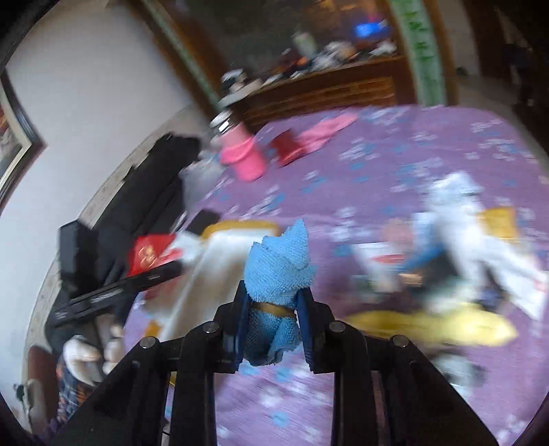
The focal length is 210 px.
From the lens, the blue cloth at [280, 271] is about 4.2 in away.
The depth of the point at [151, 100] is 49.5 in.
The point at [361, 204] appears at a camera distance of 13.2 in.
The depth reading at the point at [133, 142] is 48.2 in.
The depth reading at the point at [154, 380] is 1.9 in.
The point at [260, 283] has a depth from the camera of 4.1 in.
